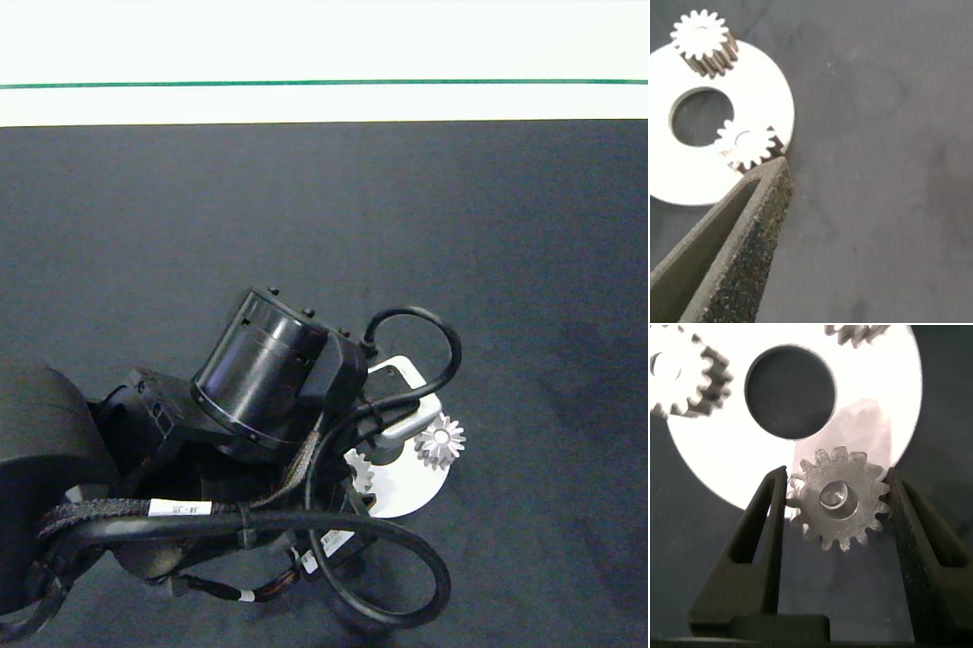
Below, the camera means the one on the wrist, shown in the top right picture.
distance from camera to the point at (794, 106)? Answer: Approximately 40.7 centimeters.
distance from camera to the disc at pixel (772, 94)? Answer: Approximately 41.2 centimeters.
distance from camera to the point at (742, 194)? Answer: Approximately 11.3 centimeters.
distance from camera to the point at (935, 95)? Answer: Approximately 39.1 centimeters.
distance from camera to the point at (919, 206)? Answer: Approximately 36.5 centimeters.
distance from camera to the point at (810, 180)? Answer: Approximately 38.9 centimeters.
